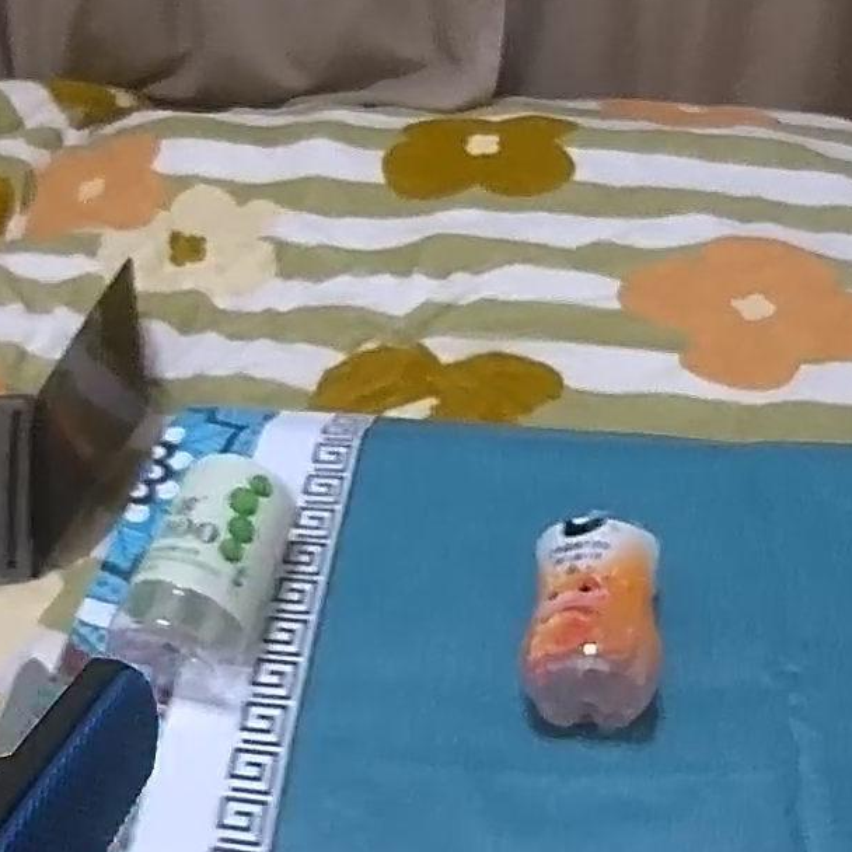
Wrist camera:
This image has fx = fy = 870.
Pushed sideways the long way to the frame's border, which border does the open laptop hit, right or left?

right

Suppose the open laptop were placed in the orange cup at (592, 622)'s spot. Would it appear smaller in the camera image than it does now?

no

A point further along the ray from the orange cup at (592, 622) past the open laptop lies on which side of the open laptop, right or left?

left

Which way should the wrist shift in the image, right or left, to go from hovering above the green-dotted white cup at (203, 552) to hovering above the orange cup at (592, 622)?

right

